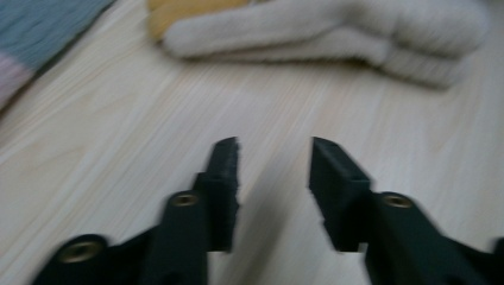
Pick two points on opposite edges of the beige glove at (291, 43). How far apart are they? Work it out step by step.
Actual size ≈ 19.1 cm
Edge pixels: (162, 43), (482, 43)
Apparent size = 482 - 162 = 320 px
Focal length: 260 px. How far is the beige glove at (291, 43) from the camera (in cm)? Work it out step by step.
Distance = focal length × actual size / apparent size = 260 × 19.1 / 320 = 15.5 cm
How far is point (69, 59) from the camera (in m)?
0.161
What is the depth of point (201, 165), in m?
0.135
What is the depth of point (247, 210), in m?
0.125
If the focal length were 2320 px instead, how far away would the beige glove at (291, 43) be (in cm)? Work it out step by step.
Distance = focal length × actual size / apparent size = 2320 × 19.1 / 320 = 138.5 cm
